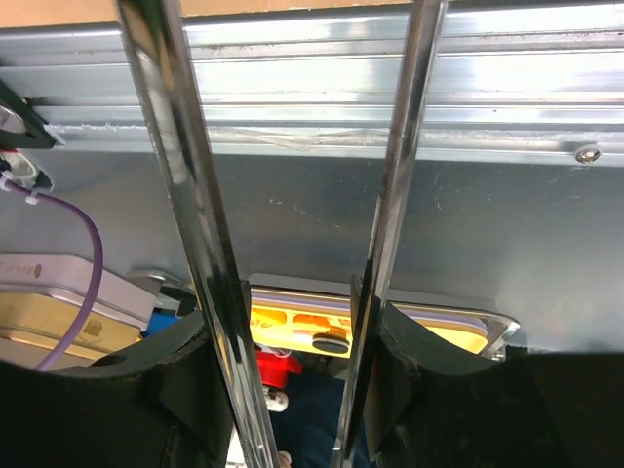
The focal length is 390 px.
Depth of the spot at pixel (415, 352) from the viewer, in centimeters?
Approx. 8 centimeters.

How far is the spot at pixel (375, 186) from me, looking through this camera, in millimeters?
Approx. 256 millimeters.

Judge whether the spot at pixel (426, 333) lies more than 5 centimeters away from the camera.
Yes.

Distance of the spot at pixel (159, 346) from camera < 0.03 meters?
No.

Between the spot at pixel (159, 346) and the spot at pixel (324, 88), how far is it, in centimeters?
Approx. 15 centimeters.

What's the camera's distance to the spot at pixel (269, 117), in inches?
Approx. 8 inches.

